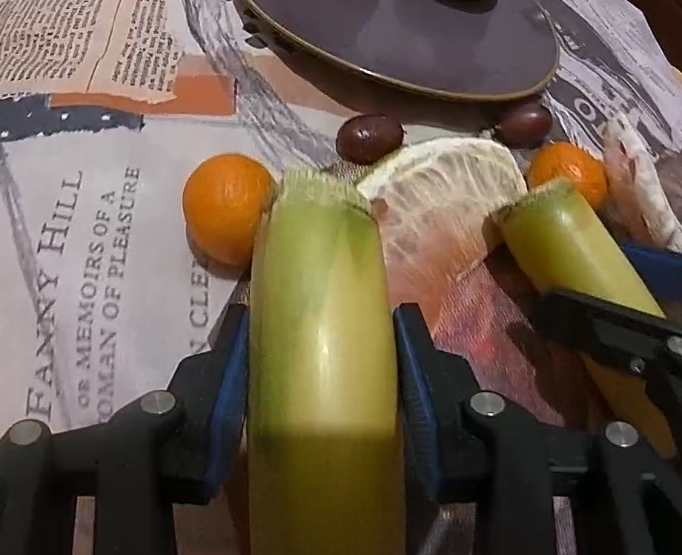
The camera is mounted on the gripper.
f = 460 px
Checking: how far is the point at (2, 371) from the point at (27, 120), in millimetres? They're about 93 millimetres apart.
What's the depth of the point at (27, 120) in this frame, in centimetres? 13.5 centimetres from the camera.
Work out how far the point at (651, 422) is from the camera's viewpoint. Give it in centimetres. About 12.1 centimetres.
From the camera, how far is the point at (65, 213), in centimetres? Roughly 12.6 centimetres.
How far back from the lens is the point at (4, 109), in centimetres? Its depth is about 13.3 centimetres.
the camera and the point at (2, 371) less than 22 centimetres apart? yep
